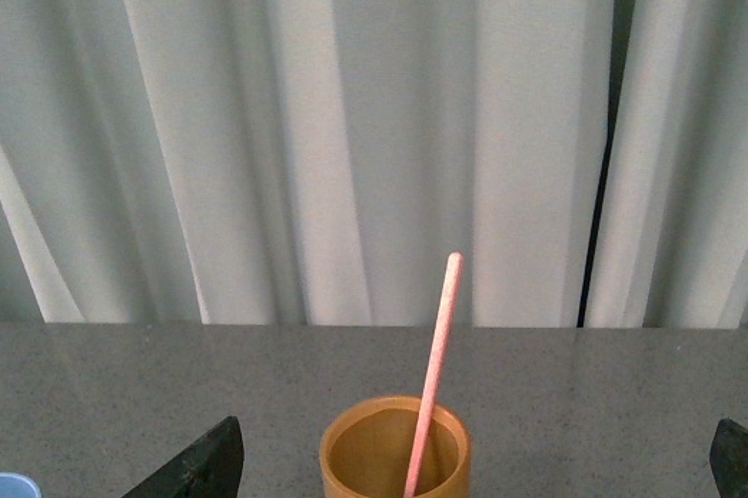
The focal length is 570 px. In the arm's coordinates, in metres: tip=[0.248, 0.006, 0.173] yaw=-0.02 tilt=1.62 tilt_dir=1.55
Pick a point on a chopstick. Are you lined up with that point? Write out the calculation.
Chopstick: at (435, 378)
Where the gripper would land if it went straight down: below the picture
Error right in the picture ≈ -0.004 m
Error up in the picture ≈ 0.191 m
Picture right, in the arm's axes = (cos(yaw), sin(yaw)) = (cos(-0.02), sin(-0.02)) = (1.000, -0.020)
Picture up, in the arm's axes = (-sin(yaw), cos(yaw)) = (0.020, 1.000)
Move = error right · picture right + error up · picture up = -0.004 · (1.000, -0.020) + 0.191 · (0.020, 1.000) = (0.000, 0.191) m
Target = tip + move = (0.248, 0.006) + (0.000, 0.191) = (0.248, 0.197) m
Length of the move = √(0.000² + 0.191²) = 0.191 m
Lined up (within 0.02 m)? 0.191 ≥ 0.02, so no
